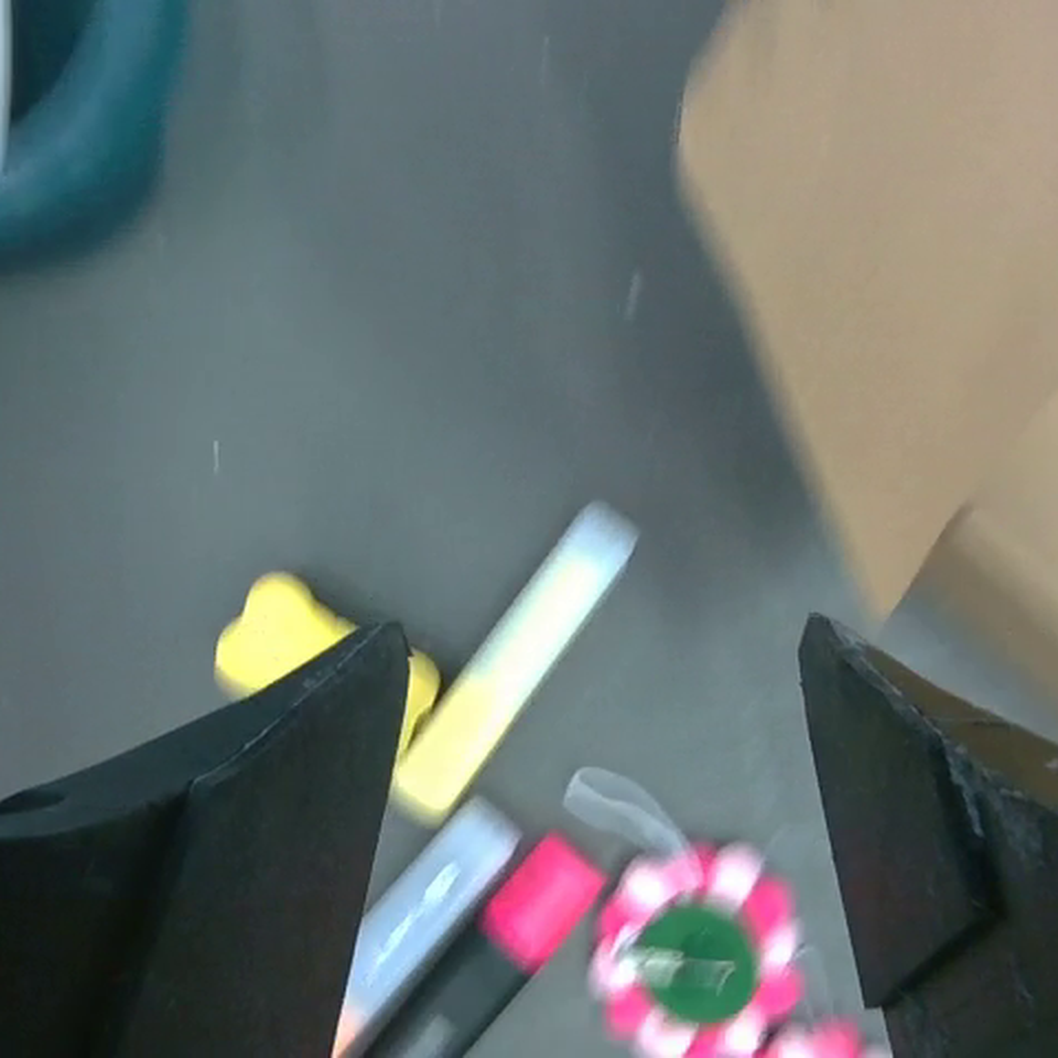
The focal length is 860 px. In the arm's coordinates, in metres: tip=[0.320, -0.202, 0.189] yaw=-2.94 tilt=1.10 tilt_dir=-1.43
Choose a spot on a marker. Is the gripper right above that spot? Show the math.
Marker: at (547, 616)
Spot straight below the gripper: (556, 685)
Gap right in the image ≈ -0.004 m
Gap up in the image ≈ 0.023 m
Image right, in the arm's axes = (cos(yaw), sin(yaw)) = (cos(-2.94), sin(-2.94)) = (-0.980, -0.200)
Image up, in the arm's axes = (-sin(yaw), cos(yaw)) = (0.200, -0.980)
Move = gap right × image right + gap up × image up = -0.004 × (-0.980, -0.200) + 0.023 × (0.200, -0.980) = (0.009, -0.022) m
Target = tip + move = (0.320, -0.202) + (0.009, -0.022) = (0.329, -0.224) m
Distance to move = √(0.009² + (-0.022)²) = 0.024 m
Lined up (within 0.02 m)? 0.024 ≥ 0.02, so no
